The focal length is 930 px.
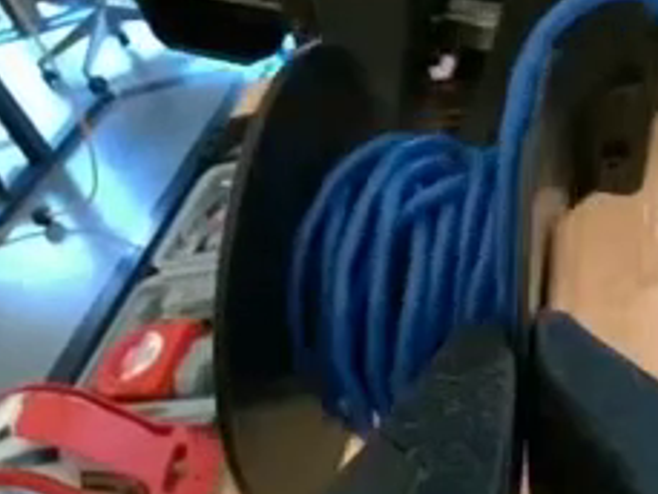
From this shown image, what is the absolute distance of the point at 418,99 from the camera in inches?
7.64

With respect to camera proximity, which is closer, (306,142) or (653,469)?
(653,469)

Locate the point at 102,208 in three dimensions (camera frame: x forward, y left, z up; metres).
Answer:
(2.898, 0.679, 0.122)

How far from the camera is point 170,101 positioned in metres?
3.344

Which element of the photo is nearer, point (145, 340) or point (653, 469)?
point (653, 469)

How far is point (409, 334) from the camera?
0.388ft

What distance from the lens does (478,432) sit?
0.073m

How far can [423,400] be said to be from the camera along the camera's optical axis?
0.080 m

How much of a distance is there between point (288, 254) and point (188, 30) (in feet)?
0.410

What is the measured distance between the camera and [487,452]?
70 millimetres

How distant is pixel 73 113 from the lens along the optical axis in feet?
11.516

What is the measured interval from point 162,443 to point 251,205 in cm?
40.4

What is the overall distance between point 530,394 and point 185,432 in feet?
1.484

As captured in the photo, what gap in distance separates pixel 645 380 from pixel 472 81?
126 mm

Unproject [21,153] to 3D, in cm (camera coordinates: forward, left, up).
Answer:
(332.8, 105.6, 32.9)

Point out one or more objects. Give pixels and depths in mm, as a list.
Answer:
- blue spool (400, 257): 122 mm

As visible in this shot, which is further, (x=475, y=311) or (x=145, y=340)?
(x=145, y=340)

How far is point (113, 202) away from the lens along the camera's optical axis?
114.12 inches
